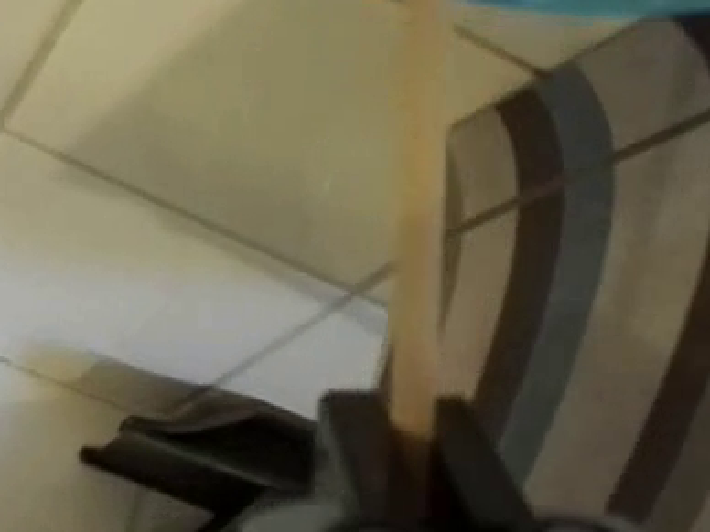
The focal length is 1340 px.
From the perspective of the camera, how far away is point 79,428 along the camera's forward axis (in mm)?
480

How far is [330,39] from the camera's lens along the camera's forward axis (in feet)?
0.939

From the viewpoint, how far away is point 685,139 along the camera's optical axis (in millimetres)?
241

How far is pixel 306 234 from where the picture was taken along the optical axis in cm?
35.5

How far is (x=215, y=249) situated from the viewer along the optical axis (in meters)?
0.372

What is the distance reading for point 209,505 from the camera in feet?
1.557

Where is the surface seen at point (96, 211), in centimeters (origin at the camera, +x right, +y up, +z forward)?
(-7.2, 1.5, 36.7)

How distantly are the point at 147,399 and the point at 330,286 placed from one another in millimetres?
127

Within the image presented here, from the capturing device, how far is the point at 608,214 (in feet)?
0.814

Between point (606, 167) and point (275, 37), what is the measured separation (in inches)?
3.03

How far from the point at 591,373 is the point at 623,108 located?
0.176ft

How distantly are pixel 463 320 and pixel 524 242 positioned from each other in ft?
0.064

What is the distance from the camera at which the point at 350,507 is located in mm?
143

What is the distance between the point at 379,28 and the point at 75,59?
0.244 feet

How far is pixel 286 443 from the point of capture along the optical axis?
45.5cm

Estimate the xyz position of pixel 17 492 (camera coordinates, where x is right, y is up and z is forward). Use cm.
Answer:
(-12.0, -8.1, 46.2)

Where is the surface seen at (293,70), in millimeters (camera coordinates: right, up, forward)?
(-14, 43, 297)

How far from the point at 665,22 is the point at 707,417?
83 millimetres
